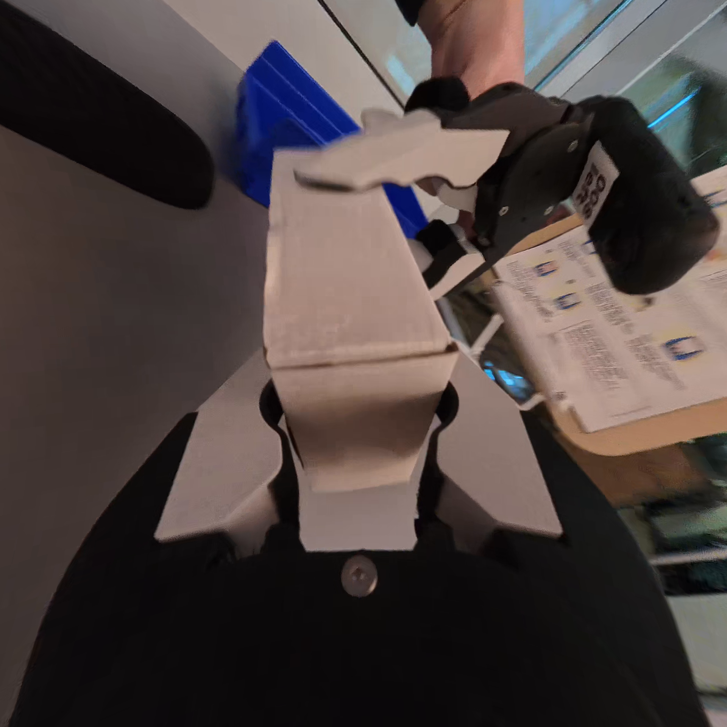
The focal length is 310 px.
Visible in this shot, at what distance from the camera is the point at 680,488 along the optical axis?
191.2 cm

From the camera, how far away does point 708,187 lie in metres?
0.415

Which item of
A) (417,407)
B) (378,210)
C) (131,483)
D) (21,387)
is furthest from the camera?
(21,387)

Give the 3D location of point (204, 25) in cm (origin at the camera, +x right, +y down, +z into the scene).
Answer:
(-101.1, -214.5, 193.6)

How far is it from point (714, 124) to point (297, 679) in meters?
5.188

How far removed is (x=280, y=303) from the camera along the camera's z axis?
9.0 centimetres

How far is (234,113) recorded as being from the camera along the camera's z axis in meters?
0.438

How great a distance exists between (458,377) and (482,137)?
0.119 metres

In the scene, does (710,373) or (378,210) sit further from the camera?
(710,373)

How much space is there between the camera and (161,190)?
261 mm

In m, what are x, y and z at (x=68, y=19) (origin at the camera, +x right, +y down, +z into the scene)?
(-0.284, -0.331, 0.293)

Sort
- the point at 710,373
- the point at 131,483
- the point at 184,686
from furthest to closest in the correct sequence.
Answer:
the point at 710,373 > the point at 131,483 > the point at 184,686

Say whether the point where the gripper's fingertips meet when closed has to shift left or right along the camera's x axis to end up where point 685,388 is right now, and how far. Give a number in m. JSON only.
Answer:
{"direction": "right", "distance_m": 0.360}

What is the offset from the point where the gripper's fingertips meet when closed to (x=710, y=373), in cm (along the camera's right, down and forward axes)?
(38.2, 2.5, 18.2)

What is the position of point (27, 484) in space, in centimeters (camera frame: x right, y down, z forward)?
(-15.0, 5.4, 13.6)

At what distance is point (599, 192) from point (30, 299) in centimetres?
31.5

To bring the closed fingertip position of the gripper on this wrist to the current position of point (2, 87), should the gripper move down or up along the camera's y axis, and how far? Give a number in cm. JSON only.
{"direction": "up", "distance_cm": 16.5}

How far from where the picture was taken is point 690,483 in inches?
74.39

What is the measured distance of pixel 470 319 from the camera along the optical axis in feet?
12.539

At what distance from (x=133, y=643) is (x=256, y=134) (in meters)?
0.429

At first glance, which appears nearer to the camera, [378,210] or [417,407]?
[417,407]

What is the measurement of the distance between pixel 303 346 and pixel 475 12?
23.7 cm

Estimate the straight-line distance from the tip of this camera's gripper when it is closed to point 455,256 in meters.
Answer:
0.106

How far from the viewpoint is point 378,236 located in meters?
0.113

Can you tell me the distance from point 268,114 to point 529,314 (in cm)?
48.0

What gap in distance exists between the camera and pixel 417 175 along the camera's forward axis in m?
0.144

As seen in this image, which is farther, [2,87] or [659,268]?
[2,87]
